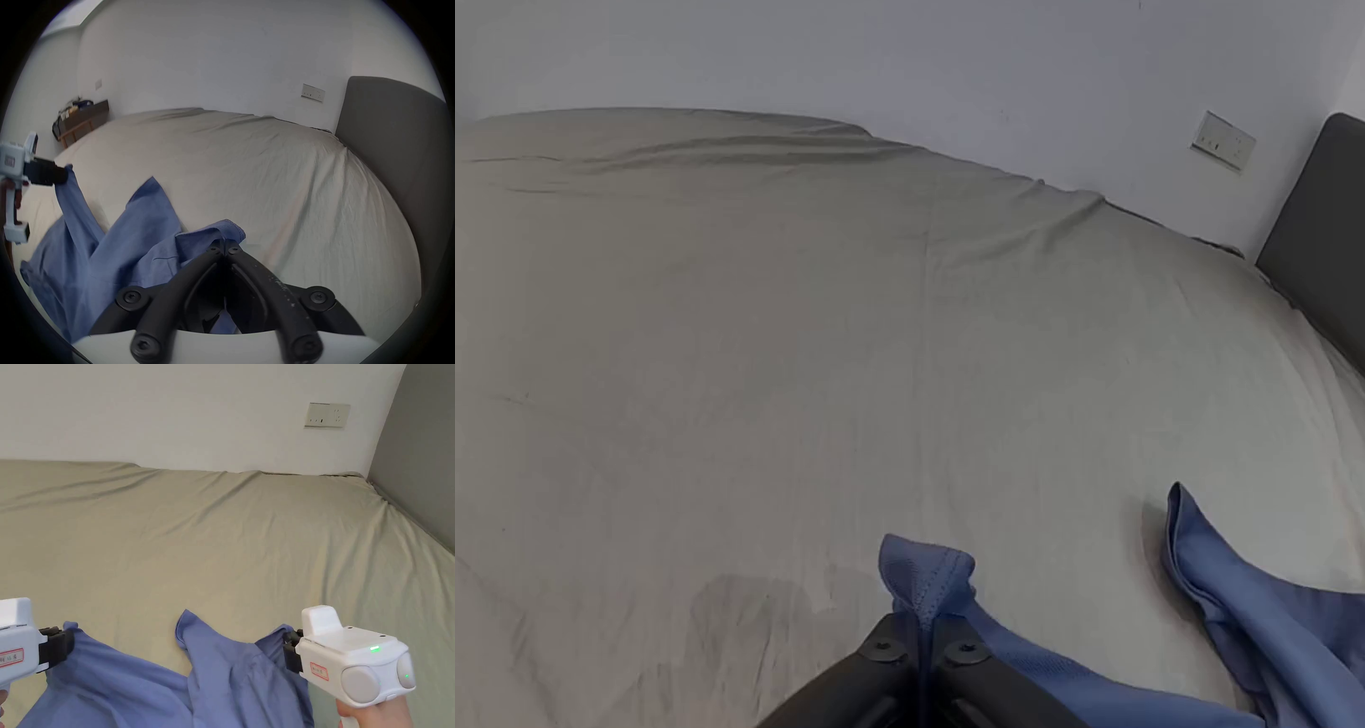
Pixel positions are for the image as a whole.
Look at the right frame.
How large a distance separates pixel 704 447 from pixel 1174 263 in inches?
31.93

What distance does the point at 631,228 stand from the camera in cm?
41.2

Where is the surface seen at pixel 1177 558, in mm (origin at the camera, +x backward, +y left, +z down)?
(-235, -156, 112)

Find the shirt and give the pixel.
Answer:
(933, 584)

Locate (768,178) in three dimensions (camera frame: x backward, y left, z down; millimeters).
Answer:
(-586, 187, -246)

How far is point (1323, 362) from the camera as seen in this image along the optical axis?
2.090ft

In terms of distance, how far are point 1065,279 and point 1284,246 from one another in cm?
87.9

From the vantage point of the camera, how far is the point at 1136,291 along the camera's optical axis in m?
0.585

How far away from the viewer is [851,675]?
74 millimetres

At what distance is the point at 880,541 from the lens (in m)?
0.223

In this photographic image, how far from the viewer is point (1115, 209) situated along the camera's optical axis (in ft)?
3.117

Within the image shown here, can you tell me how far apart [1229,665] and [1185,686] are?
37mm

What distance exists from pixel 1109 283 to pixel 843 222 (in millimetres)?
338

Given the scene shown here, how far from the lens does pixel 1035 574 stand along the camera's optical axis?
225mm

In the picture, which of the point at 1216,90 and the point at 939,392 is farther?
the point at 1216,90

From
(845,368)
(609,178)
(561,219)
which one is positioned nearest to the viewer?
(845,368)

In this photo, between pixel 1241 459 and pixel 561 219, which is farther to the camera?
pixel 561 219

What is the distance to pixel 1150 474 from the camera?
12.06 inches
